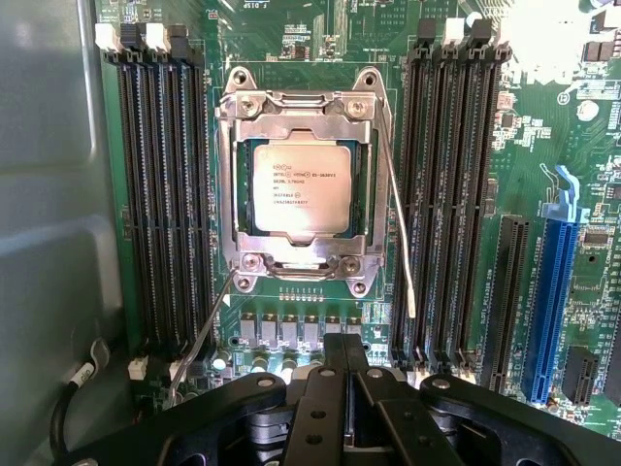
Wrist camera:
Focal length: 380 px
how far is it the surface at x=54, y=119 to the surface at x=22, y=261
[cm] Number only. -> 5
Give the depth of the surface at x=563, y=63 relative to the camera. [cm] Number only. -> 16
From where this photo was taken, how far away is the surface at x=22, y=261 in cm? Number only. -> 13
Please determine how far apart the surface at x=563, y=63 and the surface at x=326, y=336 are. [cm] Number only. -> 15
